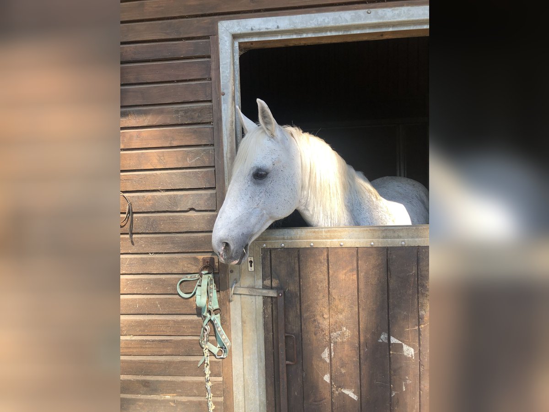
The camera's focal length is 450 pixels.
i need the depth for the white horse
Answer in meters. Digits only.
2.06
